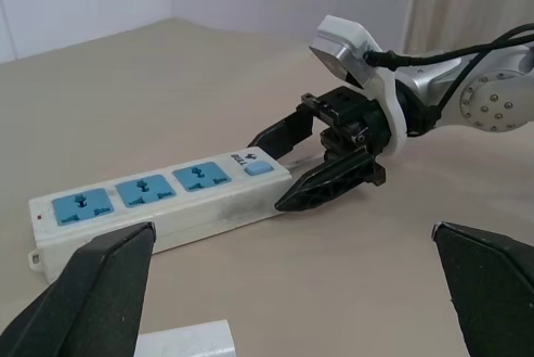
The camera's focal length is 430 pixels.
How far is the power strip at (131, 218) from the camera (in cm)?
28.0
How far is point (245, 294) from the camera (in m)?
0.244
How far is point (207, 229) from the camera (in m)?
0.293
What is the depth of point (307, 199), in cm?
29.9
